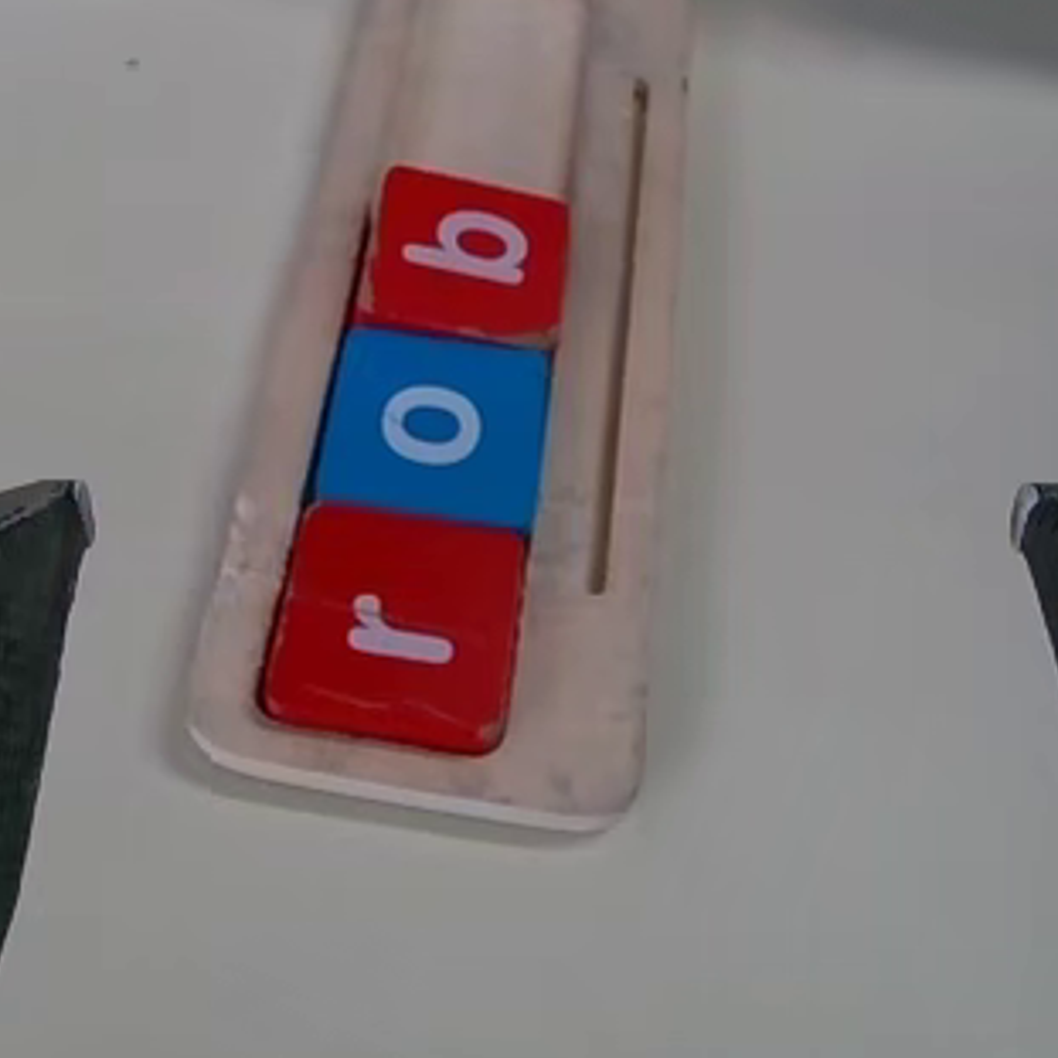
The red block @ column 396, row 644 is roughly 0.03 metres across.
